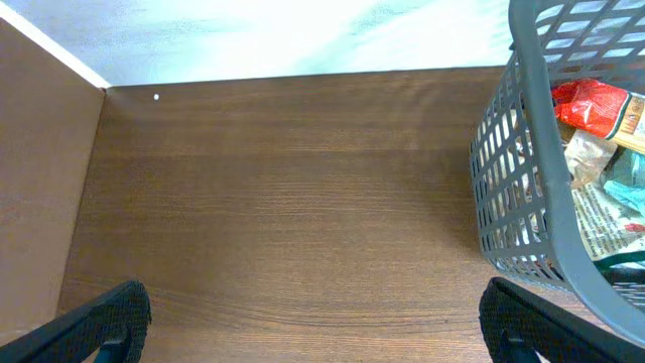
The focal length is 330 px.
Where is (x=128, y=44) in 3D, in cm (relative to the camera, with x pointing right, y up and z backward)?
(-31.0, 21.9, -51.7)

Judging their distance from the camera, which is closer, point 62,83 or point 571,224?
point 571,224

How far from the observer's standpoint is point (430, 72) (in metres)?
0.564

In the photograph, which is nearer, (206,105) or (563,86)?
(563,86)

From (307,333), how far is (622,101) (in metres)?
0.483

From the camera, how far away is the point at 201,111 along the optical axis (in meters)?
0.592

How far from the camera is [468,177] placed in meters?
0.505

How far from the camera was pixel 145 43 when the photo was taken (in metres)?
0.514

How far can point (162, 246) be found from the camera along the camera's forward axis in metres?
0.527

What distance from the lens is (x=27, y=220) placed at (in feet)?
1.580

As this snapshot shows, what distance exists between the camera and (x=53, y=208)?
0.520 metres

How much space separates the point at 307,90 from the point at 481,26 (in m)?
0.285

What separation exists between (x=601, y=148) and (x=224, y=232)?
52.5 centimetres

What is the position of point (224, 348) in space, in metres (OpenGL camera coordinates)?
(-0.144, -0.241, -0.472)

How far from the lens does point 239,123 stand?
1.892 ft

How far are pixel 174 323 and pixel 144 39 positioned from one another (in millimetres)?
438

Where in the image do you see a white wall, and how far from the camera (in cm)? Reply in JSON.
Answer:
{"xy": [301, 40], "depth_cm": 50.3}

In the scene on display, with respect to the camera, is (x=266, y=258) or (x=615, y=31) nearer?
(x=615, y=31)
